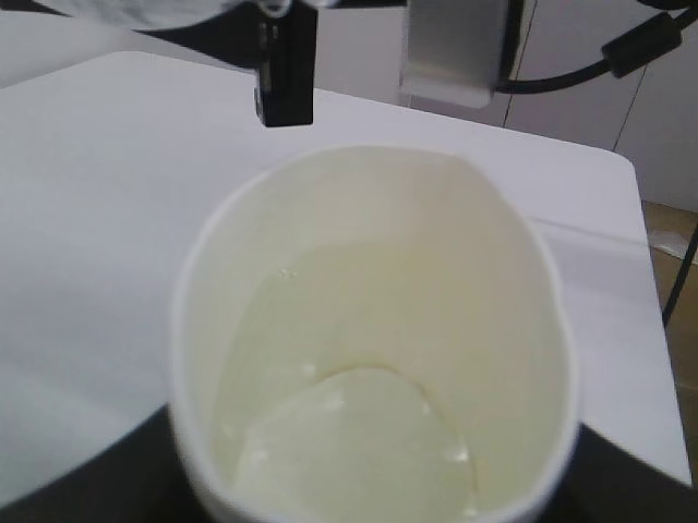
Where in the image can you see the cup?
(371,283)

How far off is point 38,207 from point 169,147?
12.8 cm

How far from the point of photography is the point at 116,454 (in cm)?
7.7

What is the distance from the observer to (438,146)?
521 millimetres

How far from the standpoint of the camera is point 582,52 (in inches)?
68.41

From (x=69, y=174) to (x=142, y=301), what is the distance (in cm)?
17.0

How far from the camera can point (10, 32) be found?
1.732ft

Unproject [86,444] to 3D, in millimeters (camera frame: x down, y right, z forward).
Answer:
(83, -108, 224)

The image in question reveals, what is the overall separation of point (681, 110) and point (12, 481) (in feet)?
6.74

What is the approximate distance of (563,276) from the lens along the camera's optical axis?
36.2 centimetres

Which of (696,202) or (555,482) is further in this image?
(696,202)

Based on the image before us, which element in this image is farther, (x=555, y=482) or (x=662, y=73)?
(x=662, y=73)

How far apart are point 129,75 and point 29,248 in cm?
34.3

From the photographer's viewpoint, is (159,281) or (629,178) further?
(629,178)

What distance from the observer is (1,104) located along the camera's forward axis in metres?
0.51

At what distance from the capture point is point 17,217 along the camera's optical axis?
1.157ft

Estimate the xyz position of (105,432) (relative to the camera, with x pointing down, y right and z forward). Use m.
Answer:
(0.080, -0.103, 0.230)

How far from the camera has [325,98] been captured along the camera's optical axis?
1.979 ft
